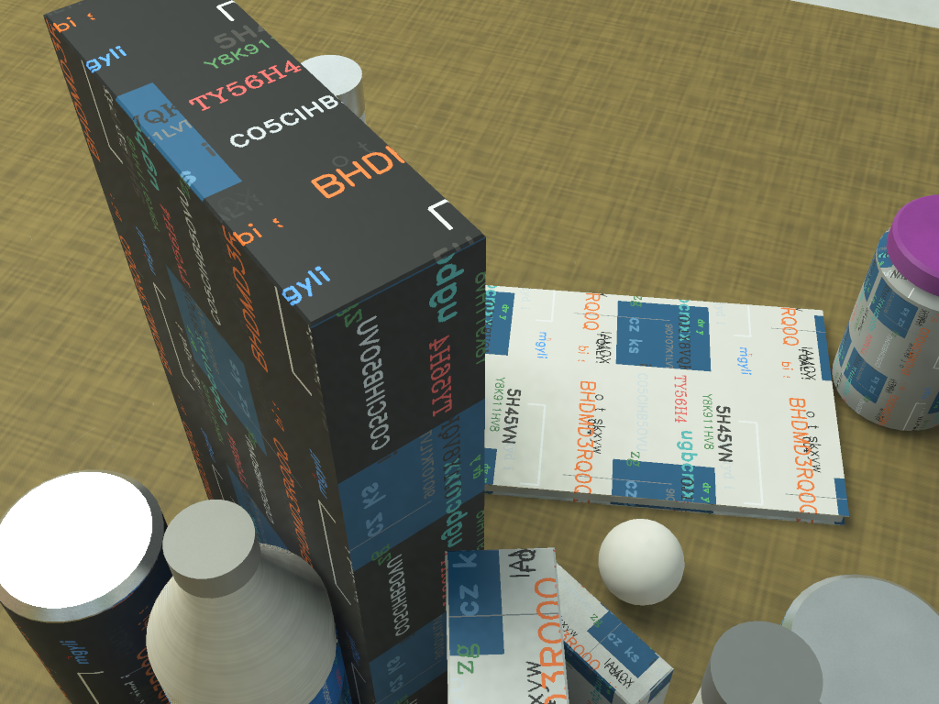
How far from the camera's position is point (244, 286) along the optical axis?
31.8 cm

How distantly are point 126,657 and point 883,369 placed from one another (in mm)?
412

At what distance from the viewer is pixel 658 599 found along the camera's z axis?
1.794 ft

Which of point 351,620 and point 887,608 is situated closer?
point 351,620

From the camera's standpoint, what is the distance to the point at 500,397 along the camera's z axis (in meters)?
0.642

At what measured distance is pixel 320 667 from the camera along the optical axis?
40.6 cm

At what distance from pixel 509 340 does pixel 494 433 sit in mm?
70

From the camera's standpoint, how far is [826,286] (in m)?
0.711

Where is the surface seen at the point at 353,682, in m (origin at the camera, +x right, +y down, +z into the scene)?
(-0.051, 0.144, 0.485)

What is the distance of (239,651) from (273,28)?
64.1cm

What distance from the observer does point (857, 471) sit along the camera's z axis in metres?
0.619

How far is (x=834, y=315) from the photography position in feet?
2.279

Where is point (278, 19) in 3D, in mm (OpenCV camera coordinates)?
(-156, -272, 910)

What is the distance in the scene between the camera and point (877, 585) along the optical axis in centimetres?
53.5

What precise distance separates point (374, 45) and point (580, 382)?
0.380 metres

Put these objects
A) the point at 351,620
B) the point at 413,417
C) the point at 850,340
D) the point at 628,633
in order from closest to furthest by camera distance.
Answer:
1. the point at 413,417
2. the point at 351,620
3. the point at 628,633
4. the point at 850,340

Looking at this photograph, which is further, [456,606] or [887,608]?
[887,608]
